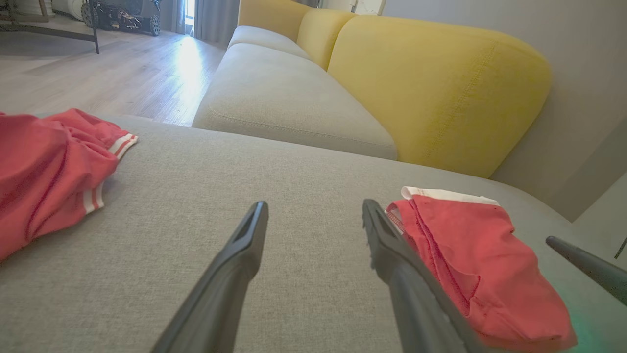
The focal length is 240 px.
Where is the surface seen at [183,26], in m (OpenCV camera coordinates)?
(-1.590, -1.968, 2.846)

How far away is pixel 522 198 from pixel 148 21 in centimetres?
335.7

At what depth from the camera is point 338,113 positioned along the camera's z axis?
2.259 feet

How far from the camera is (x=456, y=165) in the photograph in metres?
0.703

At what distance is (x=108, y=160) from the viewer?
0.214 metres

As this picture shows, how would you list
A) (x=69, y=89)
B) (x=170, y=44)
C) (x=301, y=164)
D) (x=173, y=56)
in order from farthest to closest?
(x=170, y=44)
(x=173, y=56)
(x=69, y=89)
(x=301, y=164)

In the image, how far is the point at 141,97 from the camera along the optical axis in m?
1.232

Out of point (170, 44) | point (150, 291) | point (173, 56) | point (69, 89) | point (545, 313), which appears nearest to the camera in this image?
point (150, 291)

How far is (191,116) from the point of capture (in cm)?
121.3

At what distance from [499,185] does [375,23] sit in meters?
0.886

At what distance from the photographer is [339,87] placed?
1034mm

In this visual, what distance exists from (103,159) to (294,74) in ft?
2.750

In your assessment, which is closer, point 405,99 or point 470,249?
point 470,249

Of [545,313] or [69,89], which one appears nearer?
[545,313]

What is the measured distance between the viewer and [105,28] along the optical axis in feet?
7.213

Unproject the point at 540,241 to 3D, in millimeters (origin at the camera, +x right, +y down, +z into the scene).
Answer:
(358, 86, 364)

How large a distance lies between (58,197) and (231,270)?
0.624 ft

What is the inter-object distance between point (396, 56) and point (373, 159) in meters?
0.580

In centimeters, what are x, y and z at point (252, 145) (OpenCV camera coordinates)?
(-9.7, -6.5, 37.5)

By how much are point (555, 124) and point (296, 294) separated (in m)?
0.848

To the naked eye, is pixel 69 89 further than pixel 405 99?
Yes

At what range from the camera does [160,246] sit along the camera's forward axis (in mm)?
190

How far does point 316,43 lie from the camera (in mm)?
1745
